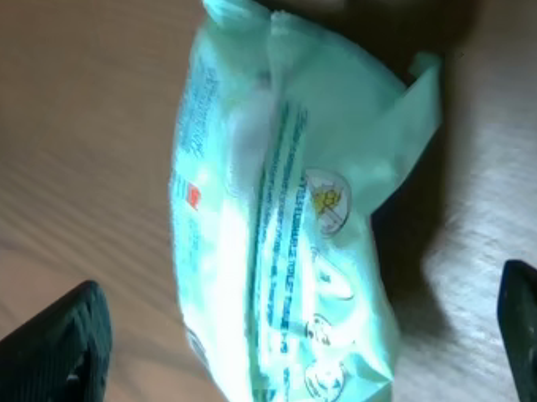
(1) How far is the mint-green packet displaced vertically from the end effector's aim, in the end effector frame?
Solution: up by 0.029 m
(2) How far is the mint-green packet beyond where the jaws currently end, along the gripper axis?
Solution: 0.019 m
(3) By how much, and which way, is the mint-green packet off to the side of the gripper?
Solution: right by 0.003 m
